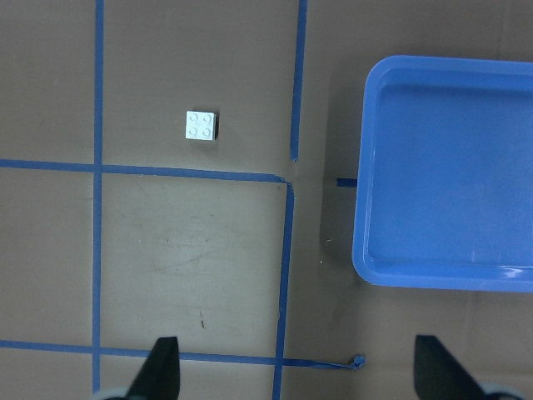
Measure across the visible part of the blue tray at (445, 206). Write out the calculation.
Actual size: about 26.4 cm
Edge pixels: (441, 287), (452, 58)
Size in pixels = sqrt((452 - 441)^2 + (287 - 58)^2) = 229 px
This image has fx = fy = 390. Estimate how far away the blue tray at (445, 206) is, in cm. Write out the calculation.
Depth = focal length * actual size / size in pixels = 390 * 26.4 / 229 = 45.0 cm
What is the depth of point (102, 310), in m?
0.502
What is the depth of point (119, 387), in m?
0.514
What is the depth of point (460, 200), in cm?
48.0
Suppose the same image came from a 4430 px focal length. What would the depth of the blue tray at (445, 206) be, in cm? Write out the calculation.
Depth = focal length * actual size / size in pixels = 4430 * 26.4 / 229 = 510.7 cm
